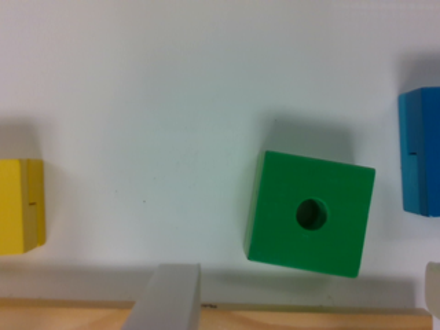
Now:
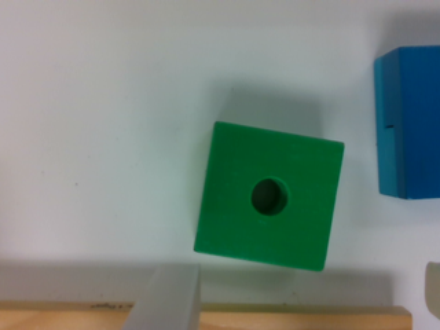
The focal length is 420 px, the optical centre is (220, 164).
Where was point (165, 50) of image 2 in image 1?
[219, 88]
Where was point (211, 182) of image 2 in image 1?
[262, 201]
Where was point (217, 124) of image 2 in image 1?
[267, 153]
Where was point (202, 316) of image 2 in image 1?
[253, 315]
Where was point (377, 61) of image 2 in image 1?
[401, 97]
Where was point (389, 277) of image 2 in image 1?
[412, 283]
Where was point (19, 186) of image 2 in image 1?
[97, 203]
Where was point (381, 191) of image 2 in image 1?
[405, 208]
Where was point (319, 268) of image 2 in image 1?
[354, 275]
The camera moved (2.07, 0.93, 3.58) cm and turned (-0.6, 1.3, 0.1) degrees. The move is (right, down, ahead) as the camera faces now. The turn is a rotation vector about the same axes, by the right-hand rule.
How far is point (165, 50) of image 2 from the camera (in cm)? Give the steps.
In image 1: (219, 88)
Lens distortion: small
With the camera's turn undone = (219, 88) rotated by (0.6, -1.3, -0.1) degrees = (209, 83)
Shift in x = 209 - 165 = 44 px
Pixels from centre = 209 - 220 = -11 px
Depth = (focal length * move right - pixels from centre * move ahead) / shift = (420 * 2.07 - (-11) * 3.58) / 44 = (869.4 - (-39.38)) / 44 = 908.78 / 44 = 20.7 cm
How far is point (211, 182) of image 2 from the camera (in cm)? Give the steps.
In image 1: (262, 201)
Lens distortion: small
With the camera's turn undone = (262, 201) rotated by (0.6, -1.3, -0.1) degrees = (252, 196)
Shift in x = 252 - 211 = 41 px
Pixels from centre = 252 - 220 = 32 px
Depth = (focal length * move right - pixels from centre * move ahead) / shift = (420 * 2.07 - 32 * 3.58) / 41 = (869.4 - 114.56) / 41 = 754.84 / 41 = 18.4 cm
